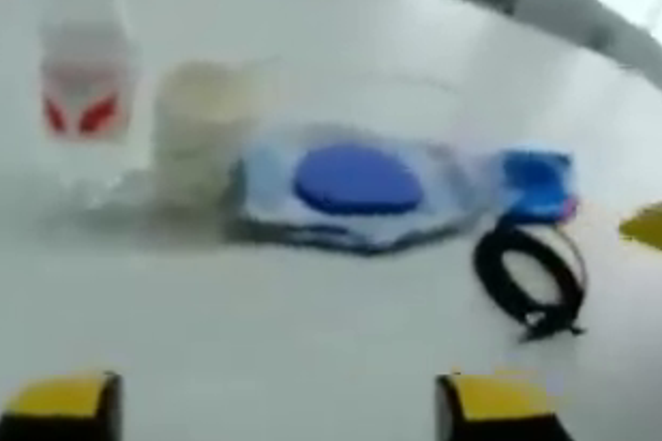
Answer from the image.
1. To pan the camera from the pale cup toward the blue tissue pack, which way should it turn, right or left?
right
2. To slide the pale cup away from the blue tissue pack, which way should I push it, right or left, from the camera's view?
left
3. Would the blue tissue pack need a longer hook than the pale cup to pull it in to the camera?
yes
